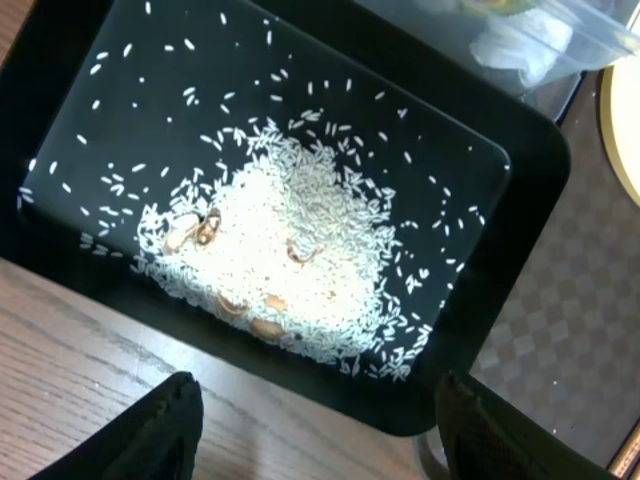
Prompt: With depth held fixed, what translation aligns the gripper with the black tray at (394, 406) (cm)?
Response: Right 4.7 centimetres and down 12.7 centimetres.

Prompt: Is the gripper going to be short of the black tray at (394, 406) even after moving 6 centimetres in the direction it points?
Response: Yep.

